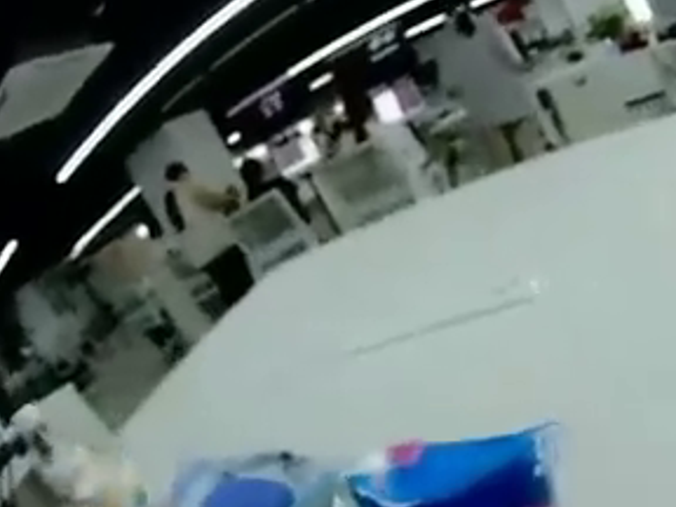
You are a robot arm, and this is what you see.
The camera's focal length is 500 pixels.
From the camera's viewpoint, the farther of the surface at (x=207, y=106) and the surface at (x=132, y=402) is the surface at (x=207, y=106).
Measured from the camera, the farther of the surface at (x=578, y=463) and the surface at (x=207, y=238) is the surface at (x=207, y=238).
Of the surface at (x=348, y=163) and the surface at (x=156, y=311), the one nearer the lens is the surface at (x=348, y=163).
The camera is separated from the surface at (x=275, y=226) by 3.16 m.
